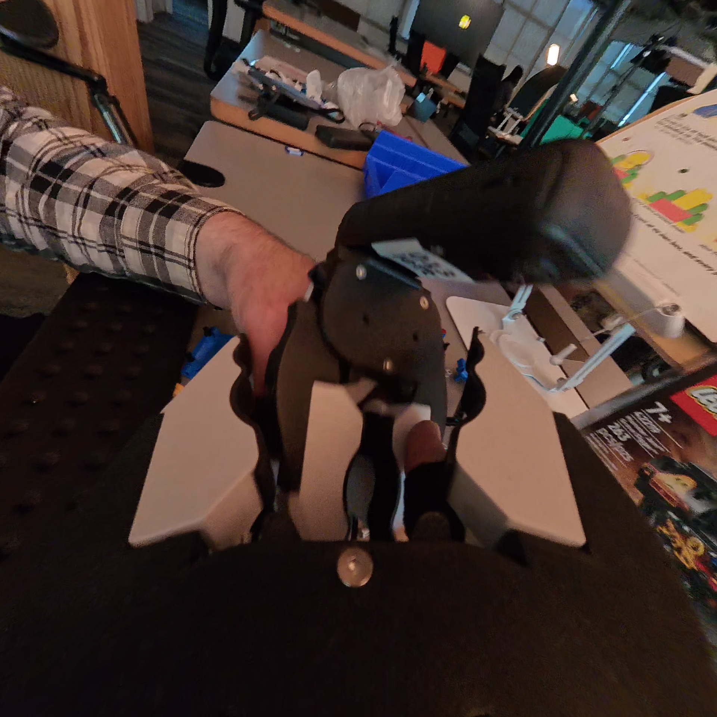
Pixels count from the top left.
further back: point <481, 347> or point <25, 42> - Point <25, 42>.
further back: point <149, 69> or point <710, 481> - Point <149, 69>.
further back: point <387, 106> or point <583, 511> - Point <387, 106>.
est. distance point <481, 347> to point <583, 511> - 6.4 cm.
distance camera to point <7, 517> - 15.7 cm.
measured distance point <387, 106> to point <149, 69> - 310.8 cm.
3D distance between point <710, 481> and point <25, 42> - 83.0 cm.
